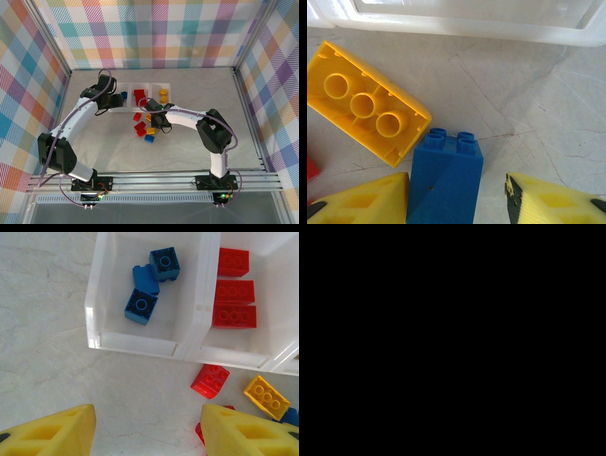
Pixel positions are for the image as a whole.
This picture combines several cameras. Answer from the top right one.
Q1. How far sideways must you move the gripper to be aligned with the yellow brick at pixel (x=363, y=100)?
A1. Left: 4.8 cm.

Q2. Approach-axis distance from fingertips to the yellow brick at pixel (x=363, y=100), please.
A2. 1.8 cm.

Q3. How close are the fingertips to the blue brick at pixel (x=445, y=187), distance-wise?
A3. 1.3 cm.

